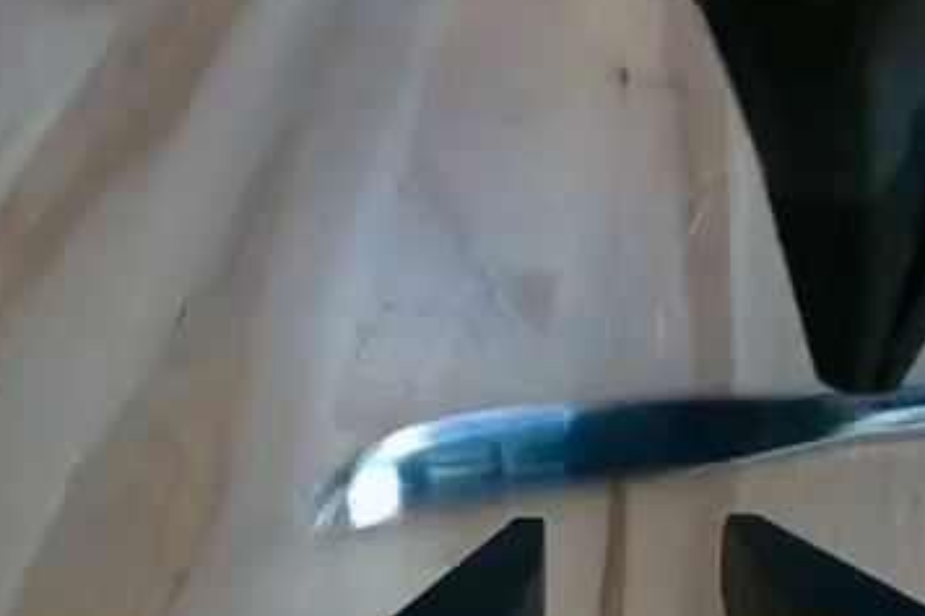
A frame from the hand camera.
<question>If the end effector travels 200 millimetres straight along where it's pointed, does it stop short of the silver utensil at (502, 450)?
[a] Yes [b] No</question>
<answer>[b] No</answer>
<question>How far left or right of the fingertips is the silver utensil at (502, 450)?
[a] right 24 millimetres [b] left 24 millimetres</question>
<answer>[b] left 24 millimetres</answer>
